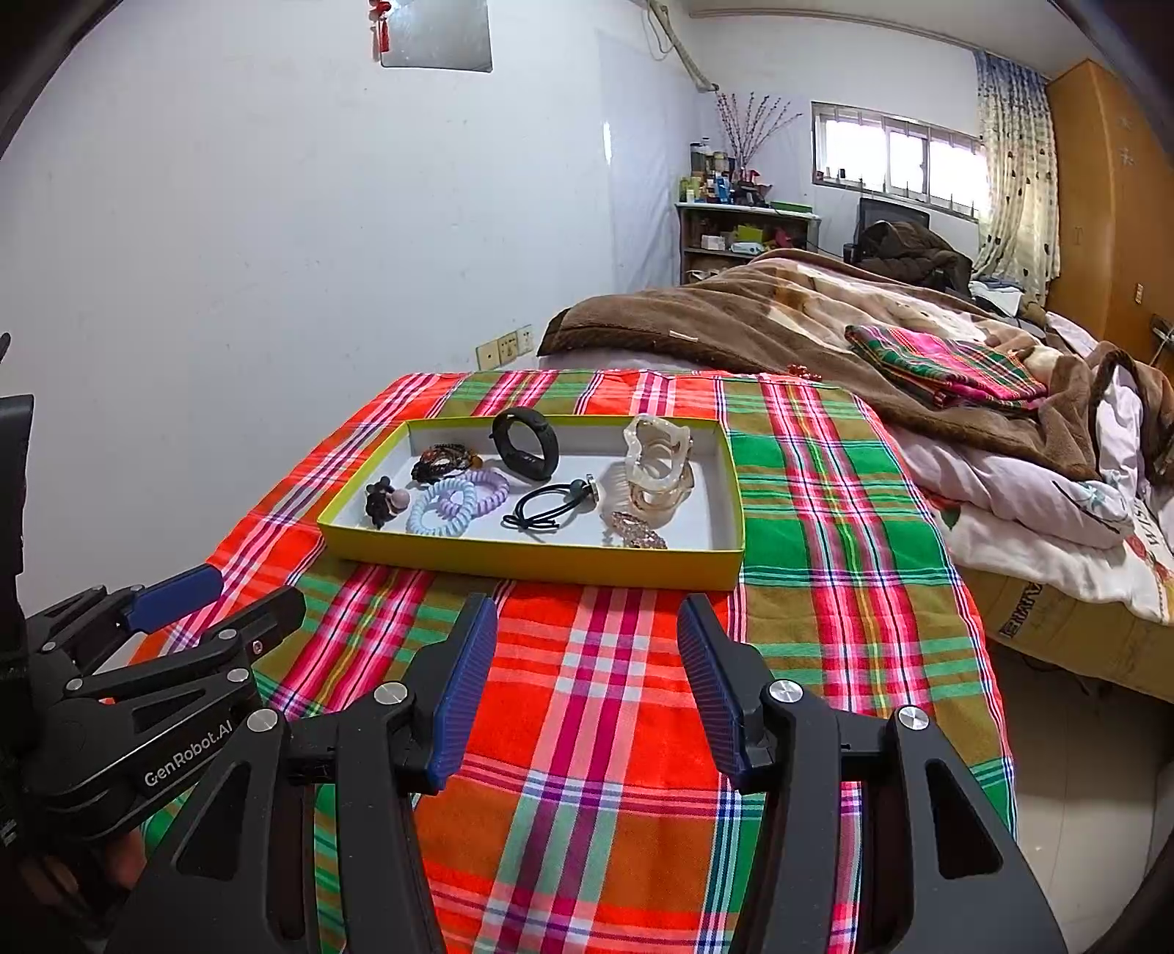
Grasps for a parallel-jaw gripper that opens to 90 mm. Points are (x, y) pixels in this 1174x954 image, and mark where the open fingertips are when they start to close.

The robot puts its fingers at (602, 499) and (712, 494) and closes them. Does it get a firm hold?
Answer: Yes

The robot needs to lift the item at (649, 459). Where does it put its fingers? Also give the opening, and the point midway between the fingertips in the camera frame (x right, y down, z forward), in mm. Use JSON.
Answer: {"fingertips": [[612, 470], [703, 469]], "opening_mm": 66, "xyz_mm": [53, -16, 323]}

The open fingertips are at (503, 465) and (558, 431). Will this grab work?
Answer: Yes

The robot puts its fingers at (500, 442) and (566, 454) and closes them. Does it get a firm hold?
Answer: No

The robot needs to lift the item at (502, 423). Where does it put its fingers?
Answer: [[495, 464], [560, 431]]

